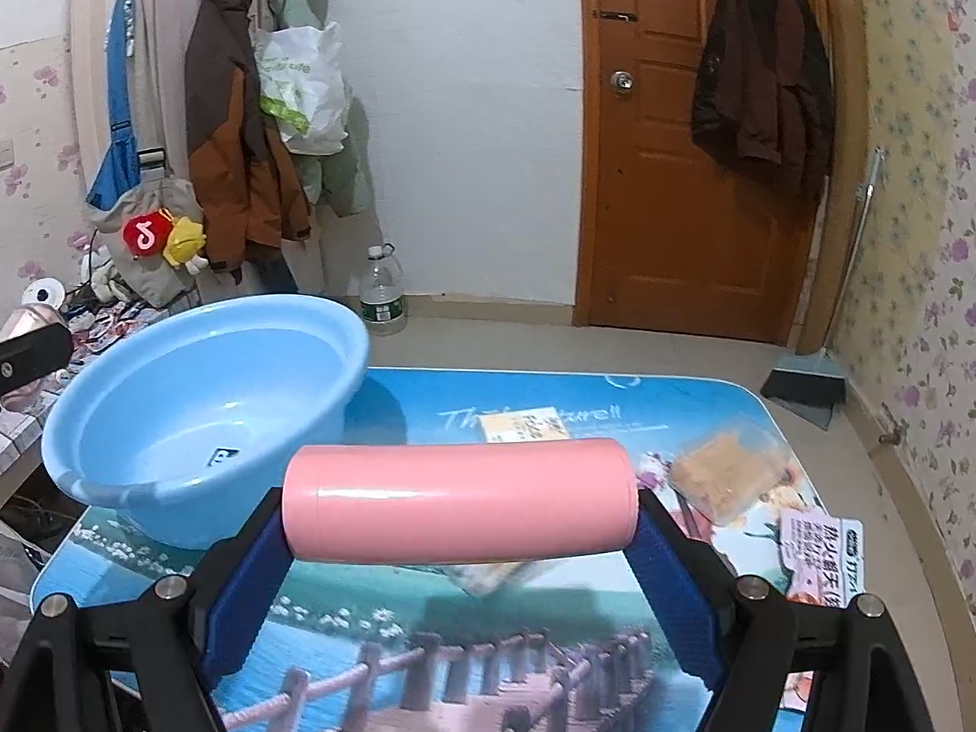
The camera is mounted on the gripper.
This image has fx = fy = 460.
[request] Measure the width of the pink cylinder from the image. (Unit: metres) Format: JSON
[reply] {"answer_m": 0.029}
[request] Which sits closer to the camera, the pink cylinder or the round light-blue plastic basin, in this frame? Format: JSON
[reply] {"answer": "pink cylinder"}
